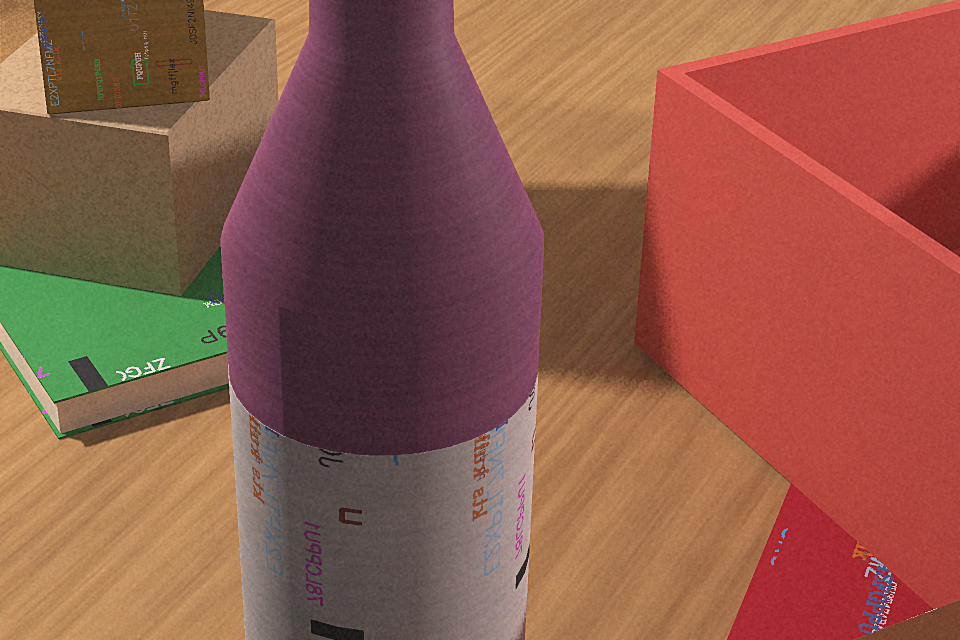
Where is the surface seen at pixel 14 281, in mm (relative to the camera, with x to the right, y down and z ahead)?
(-186, -15, 718)

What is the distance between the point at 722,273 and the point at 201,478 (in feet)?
0.662

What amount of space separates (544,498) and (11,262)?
24.5 centimetres

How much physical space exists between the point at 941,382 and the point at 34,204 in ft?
1.173

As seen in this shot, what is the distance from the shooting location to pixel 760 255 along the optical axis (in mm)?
625

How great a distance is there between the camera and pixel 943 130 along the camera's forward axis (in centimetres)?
73.8

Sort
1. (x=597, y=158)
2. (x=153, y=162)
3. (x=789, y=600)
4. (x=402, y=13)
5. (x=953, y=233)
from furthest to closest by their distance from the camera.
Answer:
(x=597, y=158) > (x=953, y=233) > (x=153, y=162) > (x=789, y=600) > (x=402, y=13)

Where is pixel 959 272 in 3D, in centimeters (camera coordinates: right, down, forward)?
(14.4, -1.4, 53.8)

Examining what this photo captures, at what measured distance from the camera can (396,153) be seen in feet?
1.260

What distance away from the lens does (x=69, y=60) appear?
2.202 ft

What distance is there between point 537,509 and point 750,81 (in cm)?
18.0

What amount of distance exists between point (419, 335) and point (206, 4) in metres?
0.646

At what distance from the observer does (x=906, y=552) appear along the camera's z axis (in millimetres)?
595

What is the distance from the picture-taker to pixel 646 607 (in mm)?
590

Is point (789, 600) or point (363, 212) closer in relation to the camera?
point (363, 212)

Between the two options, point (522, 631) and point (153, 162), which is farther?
point (153, 162)

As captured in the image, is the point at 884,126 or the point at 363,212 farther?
the point at 884,126

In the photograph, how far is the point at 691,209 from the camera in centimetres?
65.7

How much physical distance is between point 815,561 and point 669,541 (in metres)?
0.050

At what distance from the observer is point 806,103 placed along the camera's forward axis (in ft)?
2.264

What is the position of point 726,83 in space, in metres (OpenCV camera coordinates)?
(0.091, -0.088, 0.664)

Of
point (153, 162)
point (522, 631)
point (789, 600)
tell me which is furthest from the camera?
point (153, 162)

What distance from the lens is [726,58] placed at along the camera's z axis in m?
0.662
